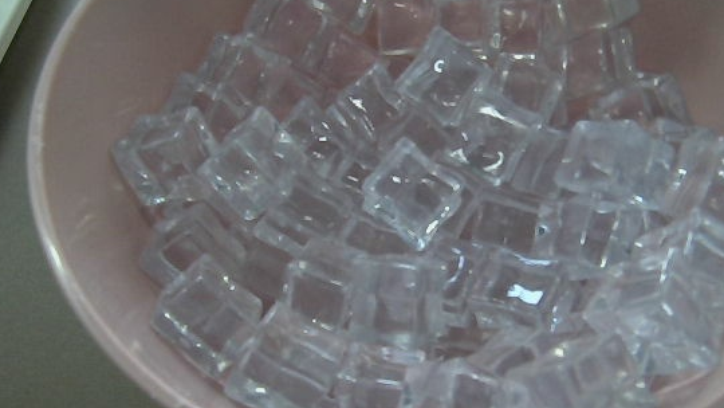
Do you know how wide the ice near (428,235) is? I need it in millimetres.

27 millimetres

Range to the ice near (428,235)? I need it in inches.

7.6 inches

